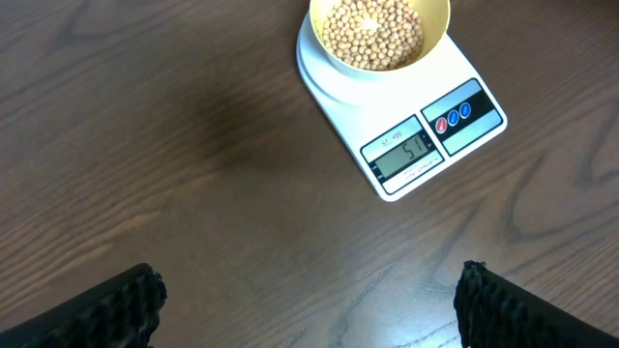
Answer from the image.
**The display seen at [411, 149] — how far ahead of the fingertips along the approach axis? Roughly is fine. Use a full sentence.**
The fingertips would come level with the display seen at [411, 149] after a forward move of 9 inches.

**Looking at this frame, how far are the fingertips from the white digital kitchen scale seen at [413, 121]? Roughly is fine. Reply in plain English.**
Distance from the fingertips to the white digital kitchen scale: 10 inches.

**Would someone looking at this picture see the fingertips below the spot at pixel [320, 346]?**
No.

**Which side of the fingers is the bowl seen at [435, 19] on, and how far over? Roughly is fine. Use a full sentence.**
The lateral shift required before the jaws line up with the bowl is 4 inches to the right.

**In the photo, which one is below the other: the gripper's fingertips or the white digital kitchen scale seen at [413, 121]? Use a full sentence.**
In the photo, the gripper's fingertips are below the white digital kitchen scale seen at [413, 121].

